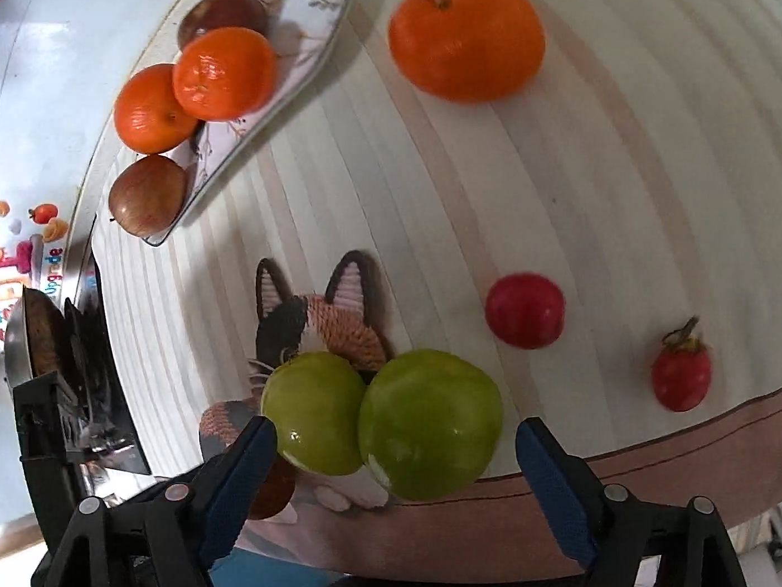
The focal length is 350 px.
1. If you stood beside the camera facing the same way as the lens, which side is the orange at <225, 73> on, right or left?
Left.
2. Suppose someone at the camera is told the green apple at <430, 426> is leftward of the orange at <225, 73>. Were they told the truth?
No.
